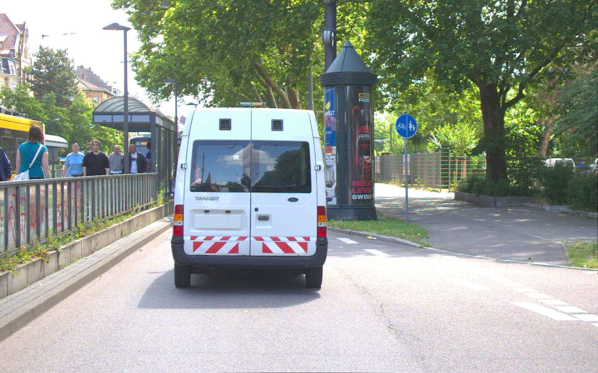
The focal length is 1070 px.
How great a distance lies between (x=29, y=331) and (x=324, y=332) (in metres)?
2.81

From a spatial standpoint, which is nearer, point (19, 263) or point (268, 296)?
point (19, 263)

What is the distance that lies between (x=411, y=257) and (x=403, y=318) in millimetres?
8476

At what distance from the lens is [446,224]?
29.2 meters

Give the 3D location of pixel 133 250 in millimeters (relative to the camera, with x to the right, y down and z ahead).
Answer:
(-2899, 1199, 18955)

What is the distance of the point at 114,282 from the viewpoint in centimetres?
1476

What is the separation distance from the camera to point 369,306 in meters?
12.4

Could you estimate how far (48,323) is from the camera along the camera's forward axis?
1074 centimetres

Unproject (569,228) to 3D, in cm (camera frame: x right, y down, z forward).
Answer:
(660, 110, 2582)

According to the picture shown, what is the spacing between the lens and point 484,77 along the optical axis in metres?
40.8

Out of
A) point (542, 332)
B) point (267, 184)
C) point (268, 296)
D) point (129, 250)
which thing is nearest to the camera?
point (542, 332)

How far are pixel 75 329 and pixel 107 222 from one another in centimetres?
872

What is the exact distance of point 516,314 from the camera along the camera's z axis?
11.8m

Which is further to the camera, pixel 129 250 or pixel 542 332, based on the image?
pixel 129 250

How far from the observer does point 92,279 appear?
13.9 metres

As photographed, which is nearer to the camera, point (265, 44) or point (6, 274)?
point (6, 274)

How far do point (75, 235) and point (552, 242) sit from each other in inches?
416

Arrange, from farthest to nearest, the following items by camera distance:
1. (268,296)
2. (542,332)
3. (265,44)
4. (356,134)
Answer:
1. (265,44)
2. (356,134)
3. (268,296)
4. (542,332)

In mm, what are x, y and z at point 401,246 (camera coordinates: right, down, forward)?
(2188, 1325, 22222)

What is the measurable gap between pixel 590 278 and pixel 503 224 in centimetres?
1164

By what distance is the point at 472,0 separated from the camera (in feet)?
110

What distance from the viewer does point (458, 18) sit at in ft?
114

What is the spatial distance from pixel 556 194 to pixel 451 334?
25.0 m
